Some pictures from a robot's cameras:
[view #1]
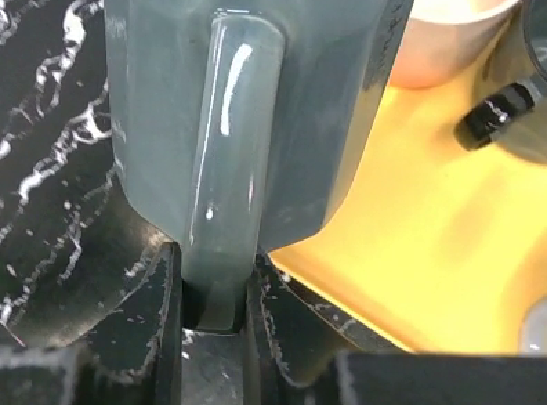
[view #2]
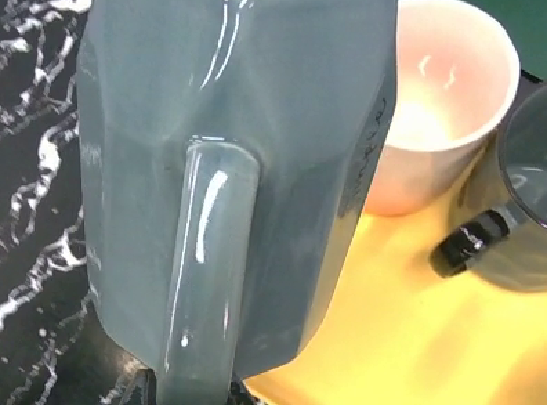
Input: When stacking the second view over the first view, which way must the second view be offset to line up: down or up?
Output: up
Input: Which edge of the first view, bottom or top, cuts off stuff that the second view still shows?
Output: top
